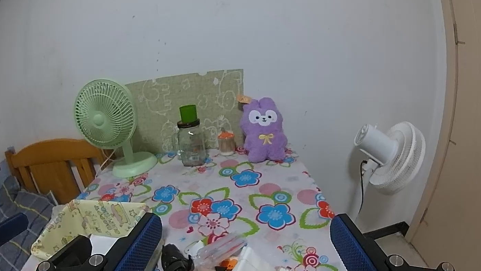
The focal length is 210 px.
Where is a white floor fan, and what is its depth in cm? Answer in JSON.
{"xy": [396, 152], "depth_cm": 61.4}
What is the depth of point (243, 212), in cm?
44.3
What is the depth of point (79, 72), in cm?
61.5
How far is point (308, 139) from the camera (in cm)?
80.4
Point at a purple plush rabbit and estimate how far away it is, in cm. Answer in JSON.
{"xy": [261, 121], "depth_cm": 65.9}
